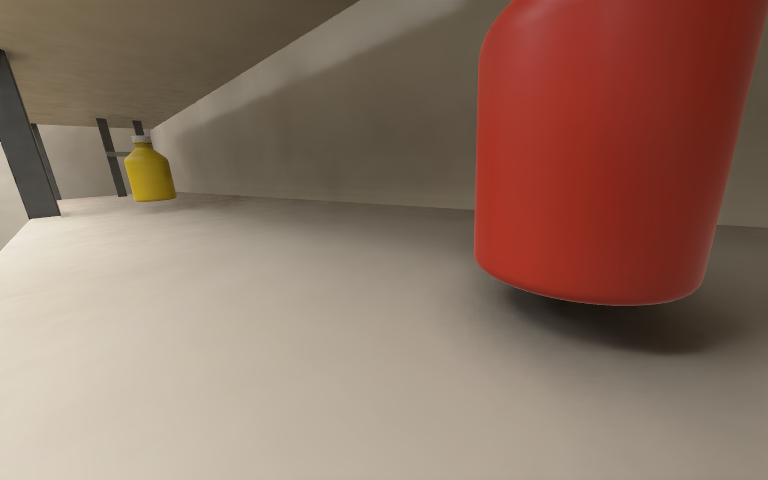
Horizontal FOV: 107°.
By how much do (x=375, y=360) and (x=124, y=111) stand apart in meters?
1.942

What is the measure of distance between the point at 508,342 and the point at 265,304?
151 mm

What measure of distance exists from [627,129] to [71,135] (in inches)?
119.55

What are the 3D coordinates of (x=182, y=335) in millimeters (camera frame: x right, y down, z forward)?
(-113, 54, 161)

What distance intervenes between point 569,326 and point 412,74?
26.29 inches

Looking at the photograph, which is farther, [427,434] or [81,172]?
[81,172]

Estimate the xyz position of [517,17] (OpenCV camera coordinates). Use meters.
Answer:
(0.052, -0.086, 0.110)

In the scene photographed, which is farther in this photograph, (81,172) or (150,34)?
(81,172)

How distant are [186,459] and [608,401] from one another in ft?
0.471

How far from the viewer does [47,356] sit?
5.83 inches

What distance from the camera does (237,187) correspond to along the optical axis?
1.466 m

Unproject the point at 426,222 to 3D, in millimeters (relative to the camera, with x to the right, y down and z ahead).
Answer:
(64, -27, 433)

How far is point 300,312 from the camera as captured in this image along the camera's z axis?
179mm

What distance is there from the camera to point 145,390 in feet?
0.394

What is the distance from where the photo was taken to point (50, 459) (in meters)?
0.092

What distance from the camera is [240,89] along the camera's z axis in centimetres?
121.8

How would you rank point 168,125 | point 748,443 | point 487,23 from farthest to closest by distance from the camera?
point 168,125, point 487,23, point 748,443

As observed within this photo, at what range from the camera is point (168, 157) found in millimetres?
2219

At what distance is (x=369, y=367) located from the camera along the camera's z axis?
126mm

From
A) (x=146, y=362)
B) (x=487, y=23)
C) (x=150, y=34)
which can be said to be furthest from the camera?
(x=150, y=34)

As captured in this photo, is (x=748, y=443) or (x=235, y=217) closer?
(x=748, y=443)

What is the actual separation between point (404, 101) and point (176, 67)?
29.66 inches

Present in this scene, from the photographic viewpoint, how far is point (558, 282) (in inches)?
4.64
